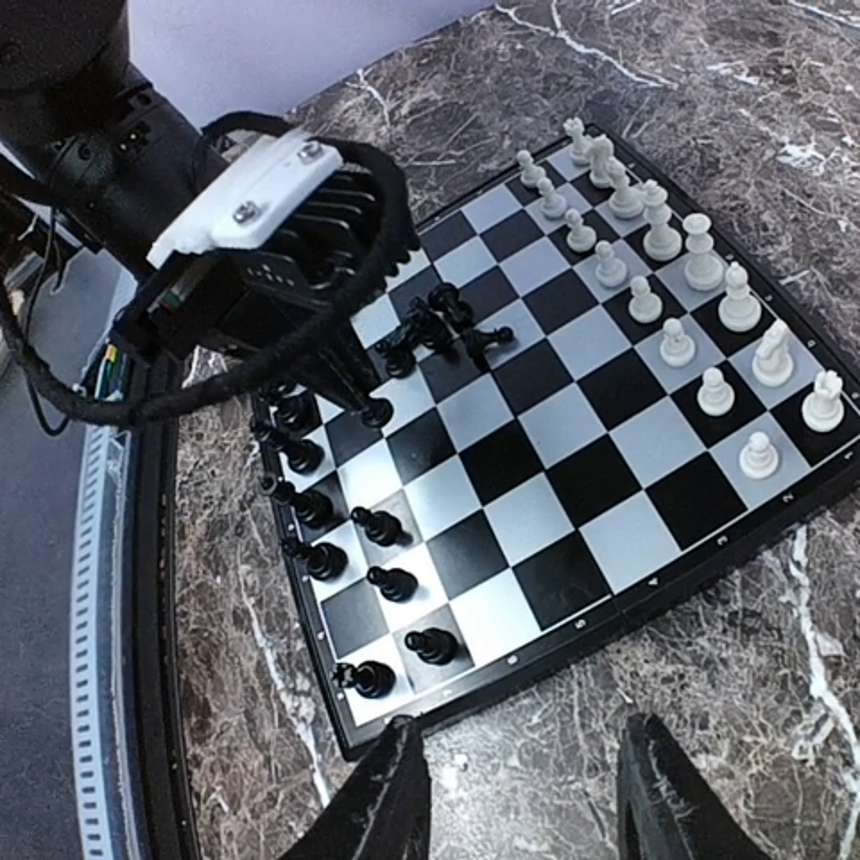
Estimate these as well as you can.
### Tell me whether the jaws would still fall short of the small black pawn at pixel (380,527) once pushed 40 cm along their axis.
no

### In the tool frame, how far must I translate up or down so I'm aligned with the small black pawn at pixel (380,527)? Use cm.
7.3 down

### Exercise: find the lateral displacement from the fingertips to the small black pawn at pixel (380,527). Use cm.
6.6 left

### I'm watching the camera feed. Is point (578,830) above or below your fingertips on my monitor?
below

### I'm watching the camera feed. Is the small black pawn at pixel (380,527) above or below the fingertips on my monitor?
above

